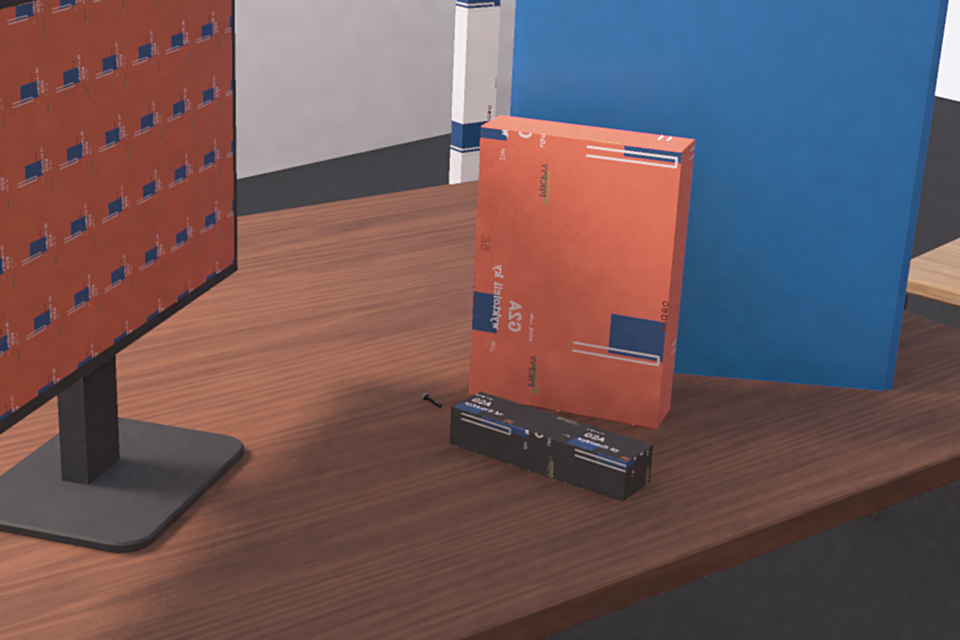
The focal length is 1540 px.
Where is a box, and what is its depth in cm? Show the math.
Position in the image: (579, 267)
Endpoints: (475, 262), (681, 281)
Apparent span = √((681 − 475)² + (281 − 262)²) = 207 px
Actual span ≈ 20.0 cm
Distance = focal length × actual span / apparent span = 1540 × 20.0 / 207 = 148.8 cm
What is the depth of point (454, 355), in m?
1.647
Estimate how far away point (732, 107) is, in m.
1.525
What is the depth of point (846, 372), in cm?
160.4
